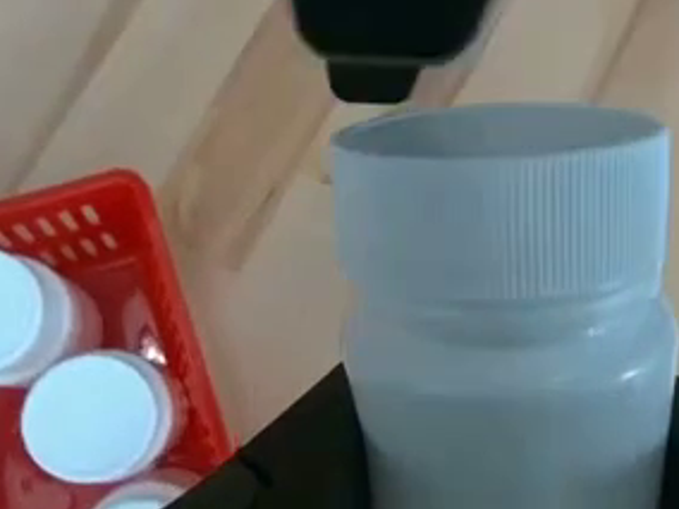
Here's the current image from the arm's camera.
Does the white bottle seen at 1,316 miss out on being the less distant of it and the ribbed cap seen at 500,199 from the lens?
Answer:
Yes.
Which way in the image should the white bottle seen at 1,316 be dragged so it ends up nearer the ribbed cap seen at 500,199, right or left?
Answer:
Right.
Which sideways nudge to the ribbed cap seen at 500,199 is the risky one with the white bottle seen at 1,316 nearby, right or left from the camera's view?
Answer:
Left.
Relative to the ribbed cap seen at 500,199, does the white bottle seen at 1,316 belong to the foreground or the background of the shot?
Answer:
The background.
